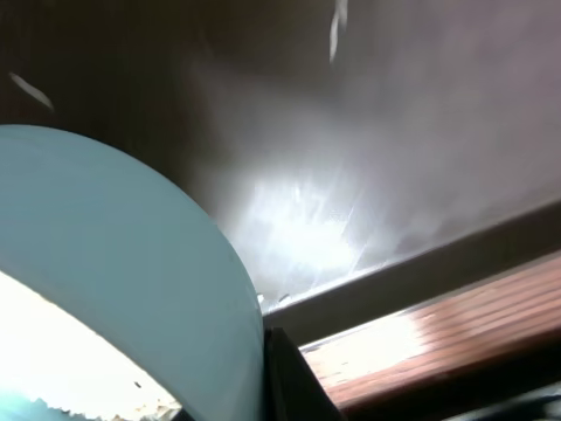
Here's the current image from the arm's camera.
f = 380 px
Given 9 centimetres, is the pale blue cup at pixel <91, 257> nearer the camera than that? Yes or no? Yes
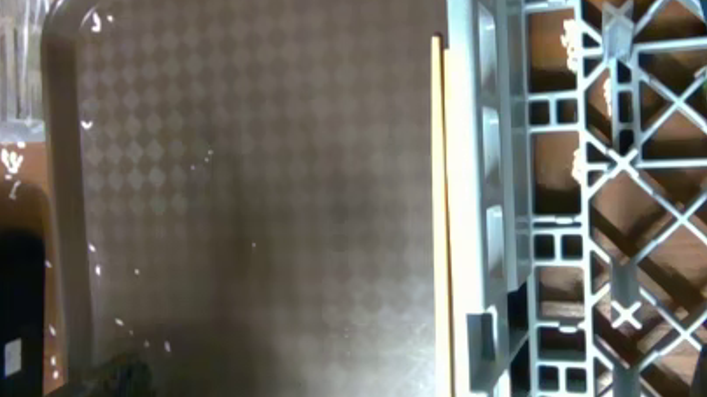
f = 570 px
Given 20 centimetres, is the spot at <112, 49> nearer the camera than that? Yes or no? No
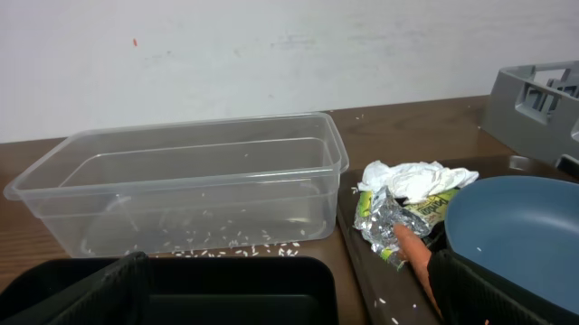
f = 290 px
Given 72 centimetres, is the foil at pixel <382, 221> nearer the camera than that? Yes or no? Yes
